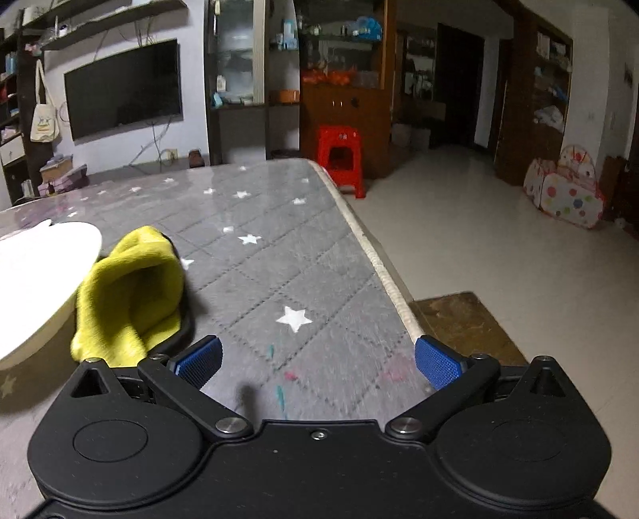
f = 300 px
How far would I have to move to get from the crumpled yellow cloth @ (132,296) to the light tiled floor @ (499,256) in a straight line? roughly 1.89 m
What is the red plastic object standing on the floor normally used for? Sitting on
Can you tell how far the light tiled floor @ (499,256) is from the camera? roughly 1.61 m
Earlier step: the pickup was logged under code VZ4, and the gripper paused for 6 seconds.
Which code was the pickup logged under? The pickup was logged under code VZ4.
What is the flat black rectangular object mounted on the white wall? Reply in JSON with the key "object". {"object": "television"}
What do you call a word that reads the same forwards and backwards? A palindrome
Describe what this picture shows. A black gripper with blue pads reaches over a grey star-patterned surface holding a fuzzy yellow item and a white dish-like object, with a living area behind.
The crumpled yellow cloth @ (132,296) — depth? roughly 0.19 m
